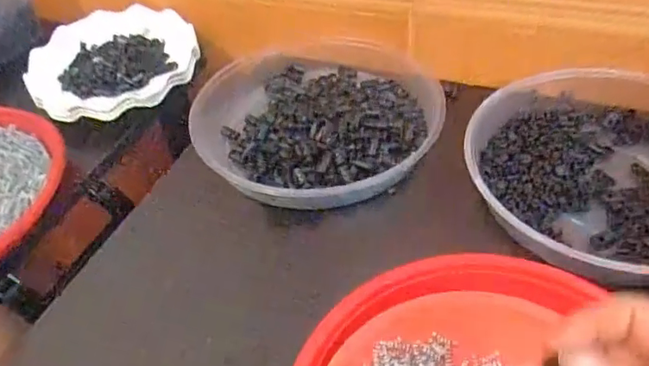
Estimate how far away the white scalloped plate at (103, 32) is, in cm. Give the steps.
Endpoints: (27, 90), (195, 33)
True size ≈ 20.5 cm
Apparent size = √((195 − 27)² + (90 − 33)²) = 177 px
Focal length ≈ 550 px
Depth = focal length × true size / apparent size = 550 × 20.5 / 177 = 63.7 cm
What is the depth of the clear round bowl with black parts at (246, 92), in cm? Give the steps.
Endpoints: (193, 148), (444, 95)
True size ≈ 25.9 cm
Apparent size = √((444 − 193)² + (148 − 95)²) = 257 px
Depth = focal length × true size / apparent size = 550 × 25.9 / 257 = 55.4 cm
